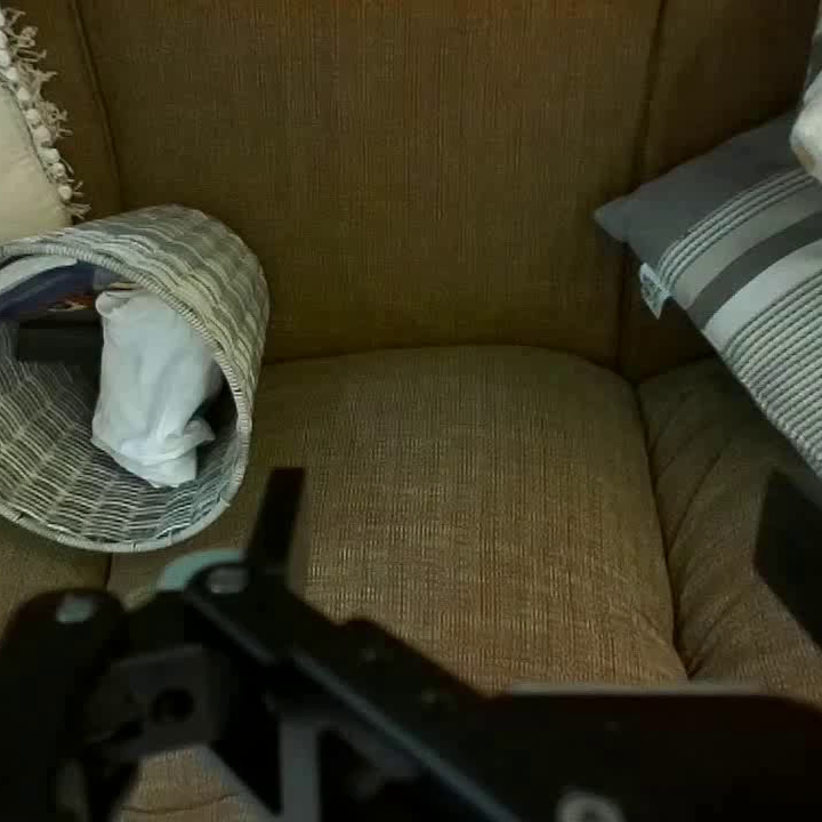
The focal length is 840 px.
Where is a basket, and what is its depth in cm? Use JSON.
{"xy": [3, 409], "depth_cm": 75.5}
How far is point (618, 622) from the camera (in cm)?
67.0
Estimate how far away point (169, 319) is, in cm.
73.7
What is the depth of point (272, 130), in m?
0.82
